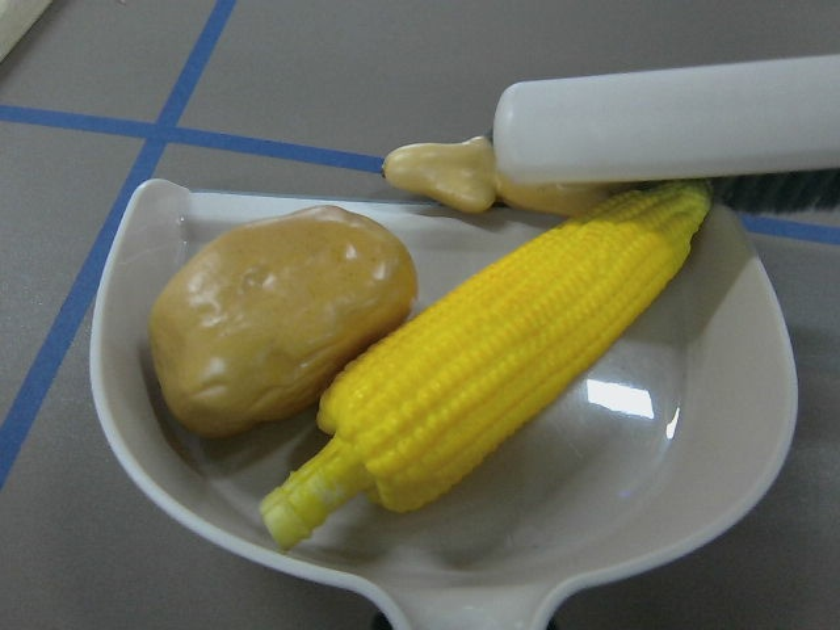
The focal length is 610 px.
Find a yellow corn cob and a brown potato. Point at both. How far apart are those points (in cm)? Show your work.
Yellow corn cob: at (418, 410), depth ~ 17.4 cm
Brown potato: at (286, 295), depth ~ 18.7 cm
Offset across the image ~ 5.2 cm
Depth offset = 18.7 - 17.4 = 1.3 cm
Straight-line distance = sqrt(offset across the image**2 + depth offset**2) = sqrt(5.2**2 + 1.3**2) = 5.4 cm
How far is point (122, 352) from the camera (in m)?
0.197
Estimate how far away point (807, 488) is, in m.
0.220
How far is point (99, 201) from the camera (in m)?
0.267
